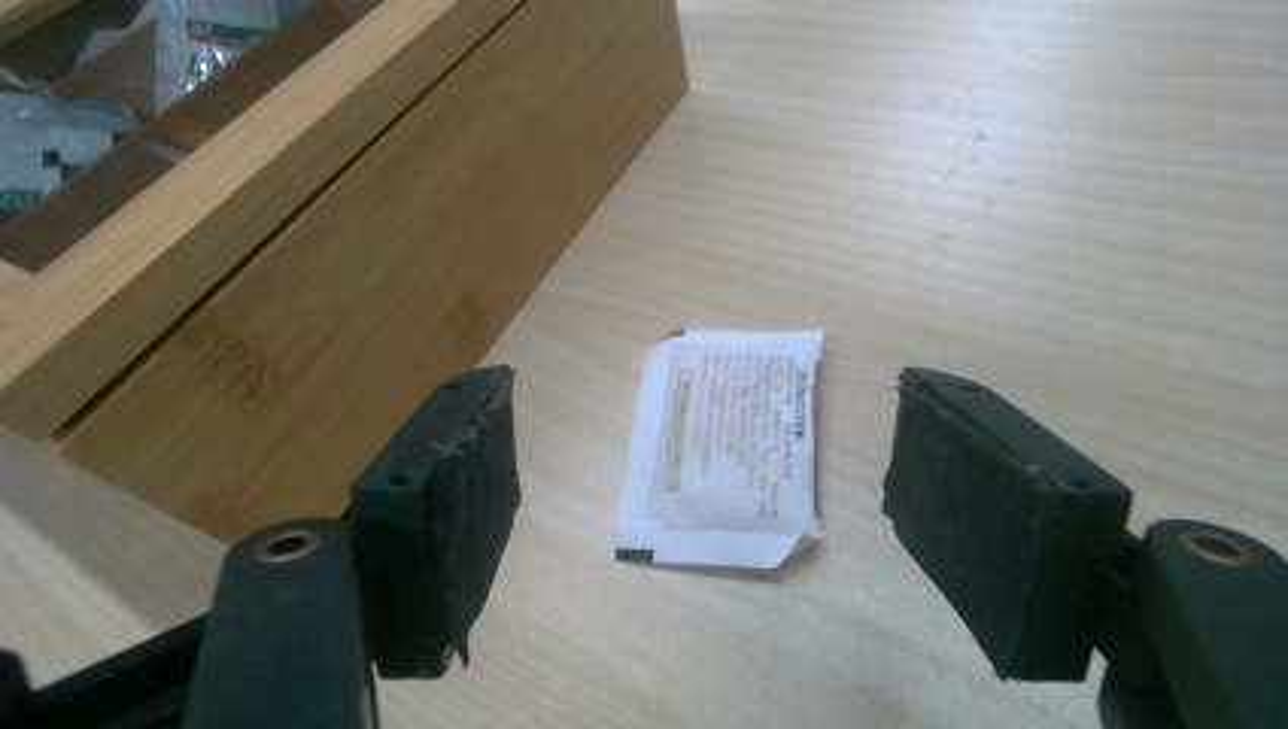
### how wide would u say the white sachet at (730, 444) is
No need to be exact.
5 centimetres

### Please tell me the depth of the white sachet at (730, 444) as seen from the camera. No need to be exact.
17 centimetres

